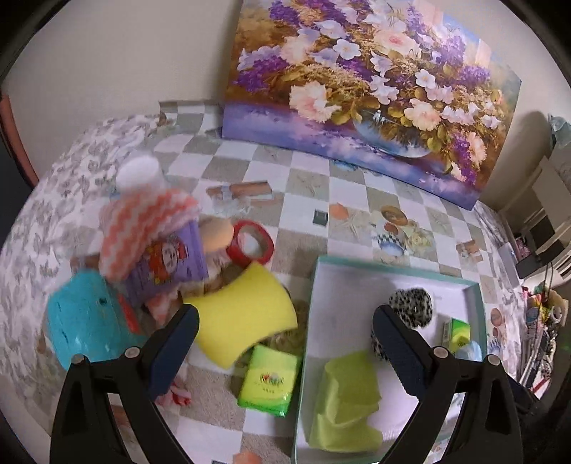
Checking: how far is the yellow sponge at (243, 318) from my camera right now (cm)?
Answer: 18.6
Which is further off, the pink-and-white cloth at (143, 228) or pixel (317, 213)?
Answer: pixel (317, 213)
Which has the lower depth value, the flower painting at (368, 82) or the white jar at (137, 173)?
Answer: white jar
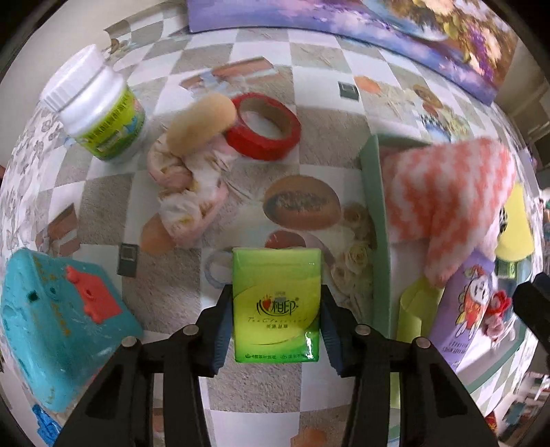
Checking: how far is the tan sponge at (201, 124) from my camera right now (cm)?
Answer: 10.4
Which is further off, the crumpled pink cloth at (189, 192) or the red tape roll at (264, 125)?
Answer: red tape roll
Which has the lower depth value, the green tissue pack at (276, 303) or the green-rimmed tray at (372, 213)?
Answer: green tissue pack
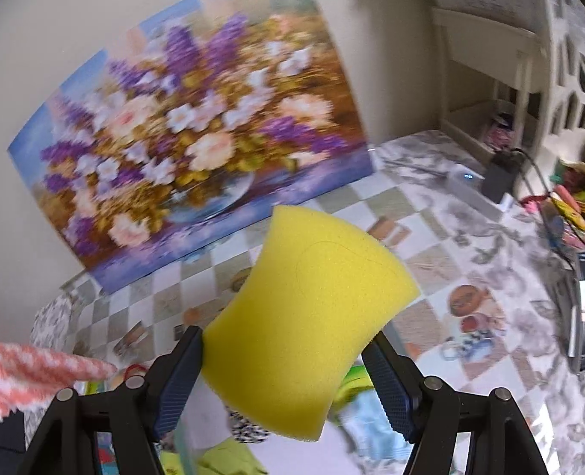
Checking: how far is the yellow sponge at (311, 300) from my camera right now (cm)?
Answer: 10.1
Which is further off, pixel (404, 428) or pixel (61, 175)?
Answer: pixel (61, 175)
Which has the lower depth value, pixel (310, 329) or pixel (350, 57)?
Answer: pixel (310, 329)
